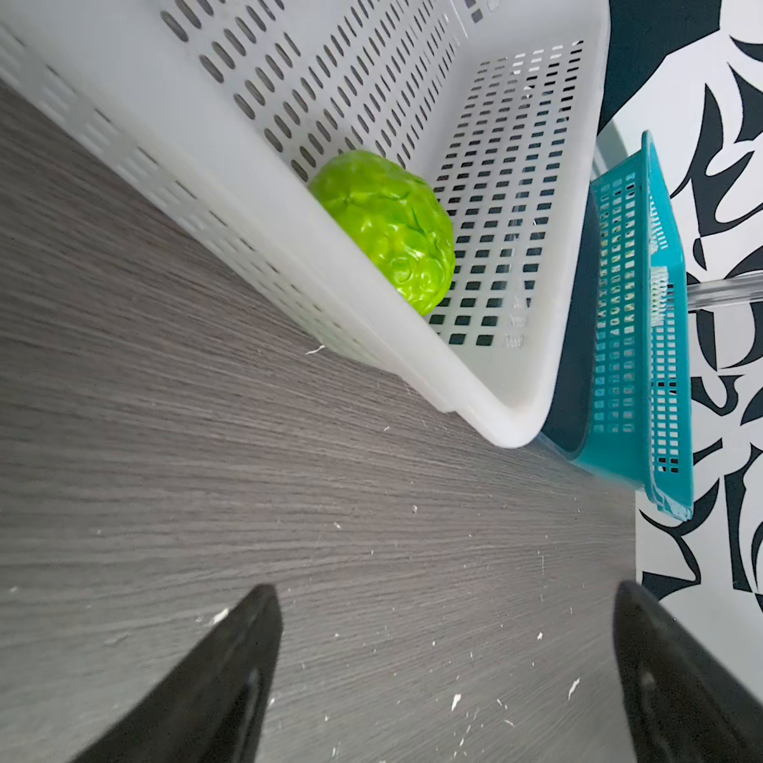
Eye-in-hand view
Can you see if the white basket @ column 478, row 403 is left of the fingertips? no
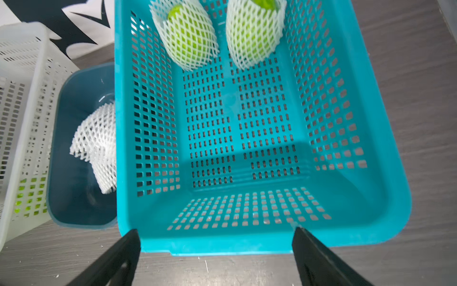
Can you see if the teal basket @ column 386, row 173 is left of the fingertips? no
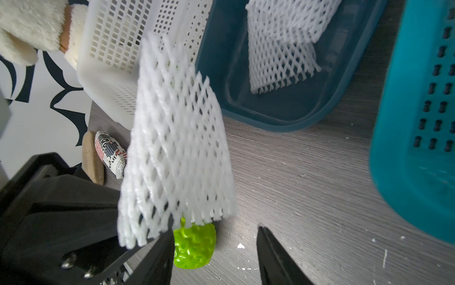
Can you see if the apple @ column 194, row 246 is left of the fingertips? yes
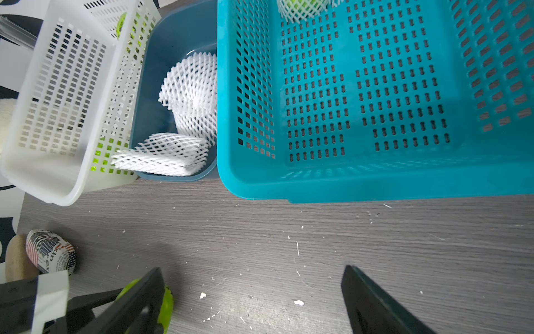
Can you see if the teal basket @ column 376, row 185 is left of the fingertips? no
